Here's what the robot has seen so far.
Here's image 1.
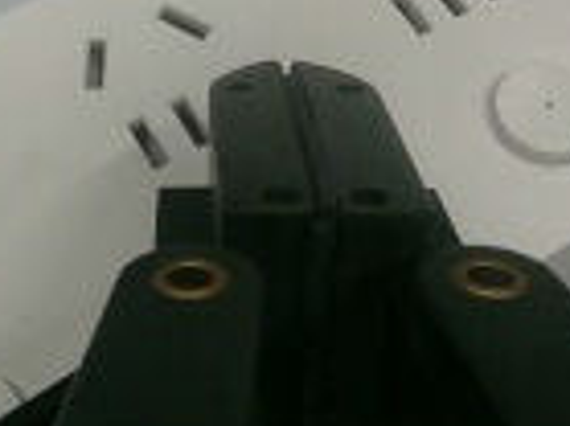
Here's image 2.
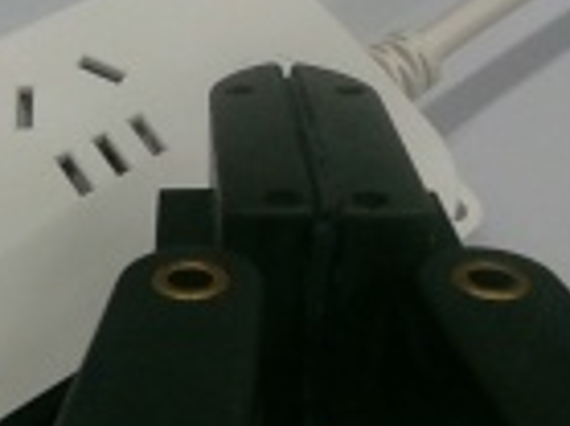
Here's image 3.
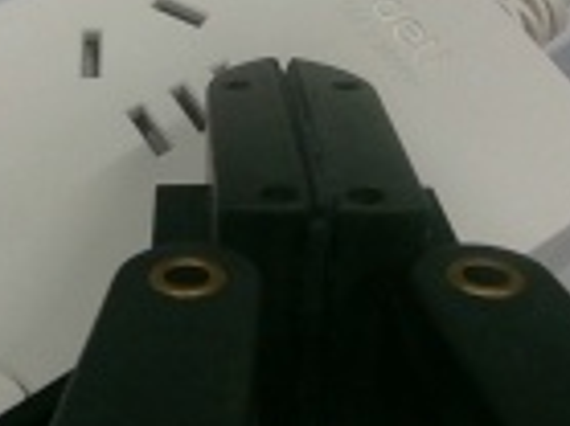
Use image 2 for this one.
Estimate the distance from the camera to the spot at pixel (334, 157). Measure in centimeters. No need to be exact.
9cm

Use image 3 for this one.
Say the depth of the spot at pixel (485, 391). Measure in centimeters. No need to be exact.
7cm

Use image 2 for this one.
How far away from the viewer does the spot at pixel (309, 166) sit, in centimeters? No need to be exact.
9cm

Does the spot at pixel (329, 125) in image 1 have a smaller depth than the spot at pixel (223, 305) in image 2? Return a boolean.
False

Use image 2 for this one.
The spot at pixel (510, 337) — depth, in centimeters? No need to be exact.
7cm

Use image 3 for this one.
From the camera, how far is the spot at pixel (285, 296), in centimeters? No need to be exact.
8cm

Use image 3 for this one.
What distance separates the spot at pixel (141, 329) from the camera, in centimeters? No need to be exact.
7cm

